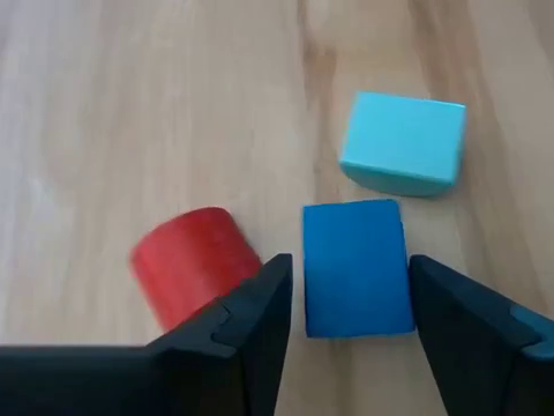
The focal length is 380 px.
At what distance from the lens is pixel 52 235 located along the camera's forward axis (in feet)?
0.49

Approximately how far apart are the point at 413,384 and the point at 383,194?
62 millimetres

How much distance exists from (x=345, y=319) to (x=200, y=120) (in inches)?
3.90

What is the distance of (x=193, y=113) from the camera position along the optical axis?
0.16 metres

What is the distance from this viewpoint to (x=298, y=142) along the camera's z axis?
0.14m

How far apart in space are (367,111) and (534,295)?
7.9 cm

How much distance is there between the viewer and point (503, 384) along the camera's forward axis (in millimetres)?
57

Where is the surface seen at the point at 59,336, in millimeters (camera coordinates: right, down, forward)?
(-75, 45, 136)

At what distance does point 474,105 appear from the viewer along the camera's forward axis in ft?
0.44

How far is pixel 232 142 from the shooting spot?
0.488 ft

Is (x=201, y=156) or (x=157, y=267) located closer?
(x=157, y=267)

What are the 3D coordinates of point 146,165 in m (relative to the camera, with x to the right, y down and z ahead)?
(-0.051, -0.017, 0.153)

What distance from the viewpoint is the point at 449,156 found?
111 millimetres

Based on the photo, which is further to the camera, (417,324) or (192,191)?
(192,191)

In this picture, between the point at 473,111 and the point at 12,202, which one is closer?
the point at 473,111

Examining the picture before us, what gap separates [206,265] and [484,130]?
108mm

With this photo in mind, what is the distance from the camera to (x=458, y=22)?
14.8 cm
